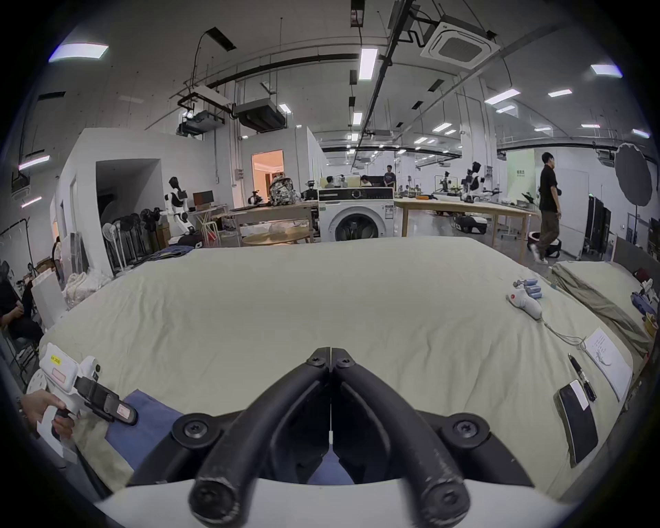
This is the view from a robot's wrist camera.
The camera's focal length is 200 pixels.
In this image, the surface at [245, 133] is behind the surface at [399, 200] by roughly 13 ft.
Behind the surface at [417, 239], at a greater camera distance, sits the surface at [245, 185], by 17 ft.
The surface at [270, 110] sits 14 ft from the camera.
